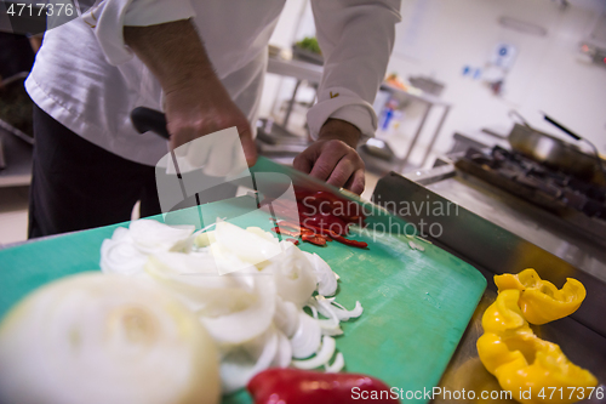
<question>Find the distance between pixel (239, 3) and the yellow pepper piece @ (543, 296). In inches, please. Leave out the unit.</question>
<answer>16.5</answer>
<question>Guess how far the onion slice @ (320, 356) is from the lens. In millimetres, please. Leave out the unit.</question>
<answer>284</answer>
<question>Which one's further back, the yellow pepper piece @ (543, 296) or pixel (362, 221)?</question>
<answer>pixel (362, 221)</answer>
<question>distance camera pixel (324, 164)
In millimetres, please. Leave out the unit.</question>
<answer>449</answer>
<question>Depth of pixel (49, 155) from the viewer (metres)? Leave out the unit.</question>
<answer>0.474</answer>
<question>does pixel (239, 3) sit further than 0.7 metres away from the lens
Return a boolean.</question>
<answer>False</answer>
